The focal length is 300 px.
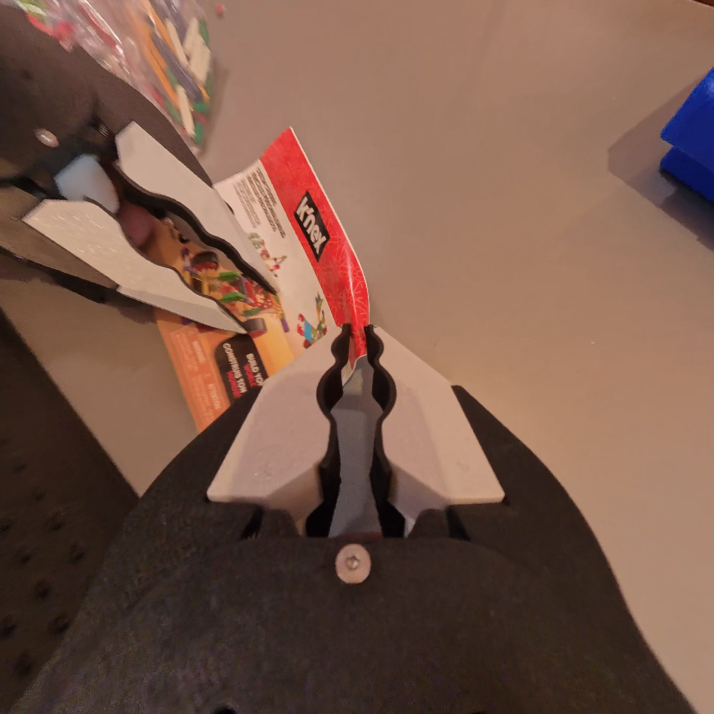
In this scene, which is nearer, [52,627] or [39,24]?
[52,627]

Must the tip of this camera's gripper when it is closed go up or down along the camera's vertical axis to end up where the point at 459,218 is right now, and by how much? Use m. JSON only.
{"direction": "up", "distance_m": 0.076}

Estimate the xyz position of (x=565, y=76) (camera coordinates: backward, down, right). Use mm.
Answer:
(-212, -198, 147)

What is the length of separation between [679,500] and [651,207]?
0.164 m

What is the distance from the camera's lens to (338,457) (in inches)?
3.26

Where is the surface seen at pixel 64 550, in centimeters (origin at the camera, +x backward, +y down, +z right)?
(-15.8, 10.2, -15.5)

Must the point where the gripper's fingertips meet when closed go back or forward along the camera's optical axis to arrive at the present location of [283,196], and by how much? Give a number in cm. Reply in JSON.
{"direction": "forward", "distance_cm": 6.1}

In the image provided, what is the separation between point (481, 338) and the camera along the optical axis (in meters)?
0.175

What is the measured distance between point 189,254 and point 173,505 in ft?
0.667

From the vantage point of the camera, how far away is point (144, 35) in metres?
0.216

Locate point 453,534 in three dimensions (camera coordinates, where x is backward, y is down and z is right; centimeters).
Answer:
(-6.0, 3.6, 1.9)

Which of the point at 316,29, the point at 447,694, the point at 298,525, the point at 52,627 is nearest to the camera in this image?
the point at 447,694

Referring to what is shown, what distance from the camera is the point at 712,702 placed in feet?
0.407

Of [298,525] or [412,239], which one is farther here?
[412,239]

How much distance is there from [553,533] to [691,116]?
0.216m

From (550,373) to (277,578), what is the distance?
0.557ft

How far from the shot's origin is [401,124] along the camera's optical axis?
221 mm

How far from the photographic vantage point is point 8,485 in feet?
0.561

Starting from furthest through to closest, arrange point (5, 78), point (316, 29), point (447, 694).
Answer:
1. point (316, 29)
2. point (5, 78)
3. point (447, 694)

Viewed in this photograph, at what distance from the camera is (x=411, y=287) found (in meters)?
0.189

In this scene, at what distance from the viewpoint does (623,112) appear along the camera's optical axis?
0.198m

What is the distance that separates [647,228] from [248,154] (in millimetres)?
275

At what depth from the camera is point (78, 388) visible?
0.669ft

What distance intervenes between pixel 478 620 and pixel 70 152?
0.727ft

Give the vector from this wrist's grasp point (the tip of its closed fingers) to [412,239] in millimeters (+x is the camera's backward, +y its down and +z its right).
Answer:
(-45, -63, 36)

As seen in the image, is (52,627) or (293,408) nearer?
(293,408)

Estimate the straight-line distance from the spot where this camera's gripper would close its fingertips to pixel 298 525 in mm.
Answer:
96
